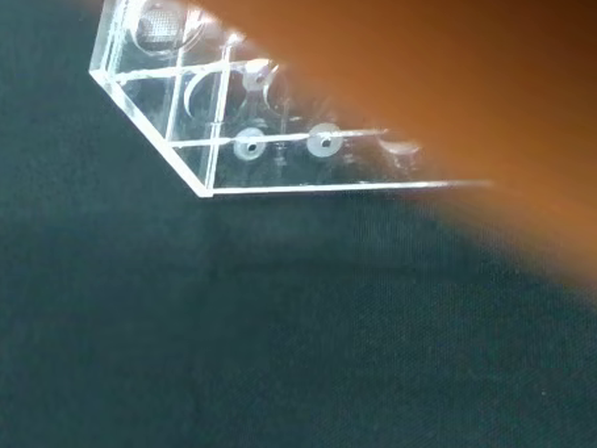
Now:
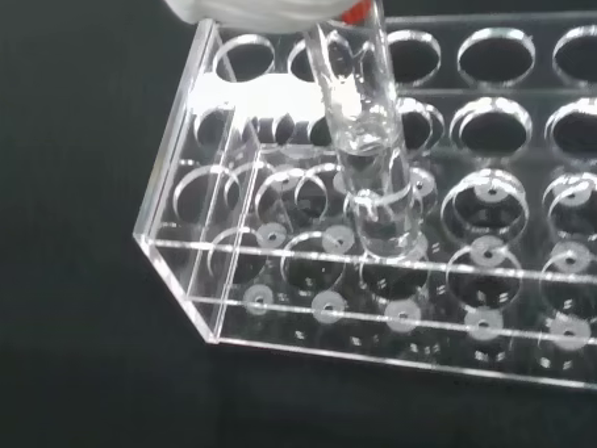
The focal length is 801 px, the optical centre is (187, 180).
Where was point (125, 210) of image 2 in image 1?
hidden
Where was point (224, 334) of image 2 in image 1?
[216, 184]
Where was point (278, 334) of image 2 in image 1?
[272, 176]
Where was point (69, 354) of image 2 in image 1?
[56, 227]
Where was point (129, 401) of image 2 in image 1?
[123, 265]
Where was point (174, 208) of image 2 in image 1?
[135, 41]
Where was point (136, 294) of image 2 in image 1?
[120, 158]
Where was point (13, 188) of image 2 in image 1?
out of view
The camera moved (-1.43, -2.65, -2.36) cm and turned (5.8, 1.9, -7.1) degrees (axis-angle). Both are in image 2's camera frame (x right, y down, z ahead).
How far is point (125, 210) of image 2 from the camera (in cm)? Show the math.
In image 1: hidden, so can't triangulate
Estimated depth ≈ 32.6 cm
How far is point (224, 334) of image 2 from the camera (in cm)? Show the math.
In image 1: (216, 184)
Lens distortion: small
Without the rotation = (216, 184) rotated by (-5.8, -1.9, 7.1) degrees = (184, 267)
Disparity in y = 267 - 334 = -67 px
Pixels from centre = 267 - 180 = 87 px
Depth = (focal length · move down - pixels from centre · move ahead) / disparity = (801 · (-2.65) - 87 · (-2.36)) / (-67) = (-2122.65 - (-205.32)) / (-67) = -1917.33 / (-67) = 28.6 cm
